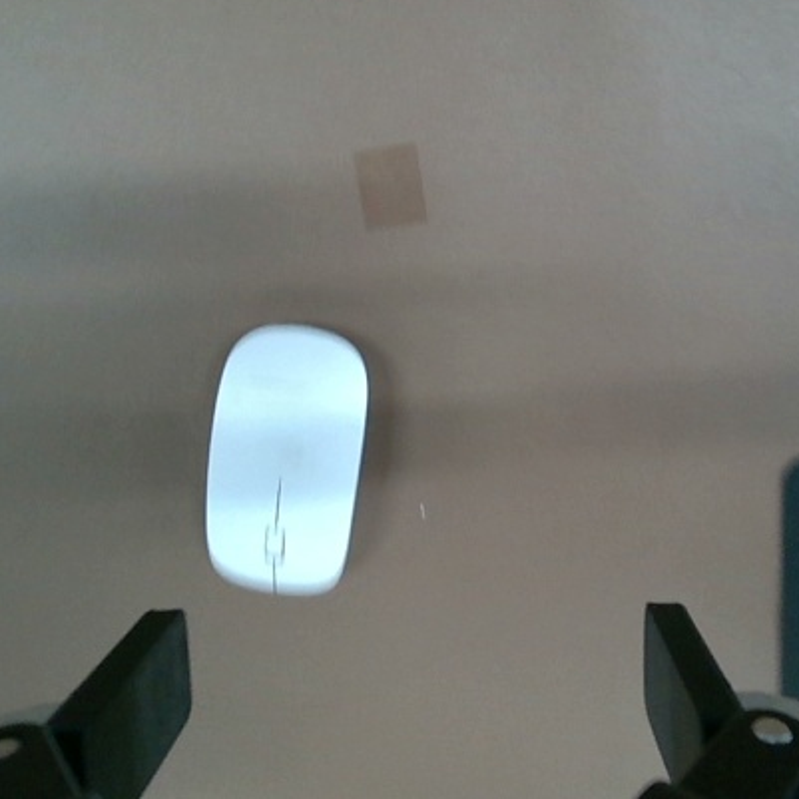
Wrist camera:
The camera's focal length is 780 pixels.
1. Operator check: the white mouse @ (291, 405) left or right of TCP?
left
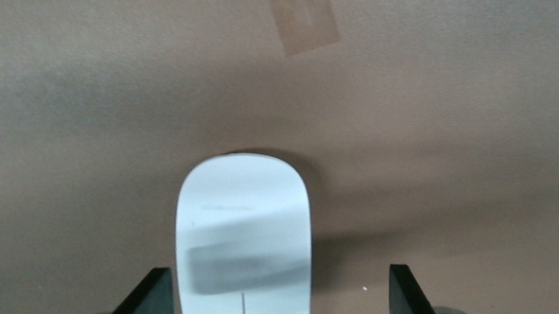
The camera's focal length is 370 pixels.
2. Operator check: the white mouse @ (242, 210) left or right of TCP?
left
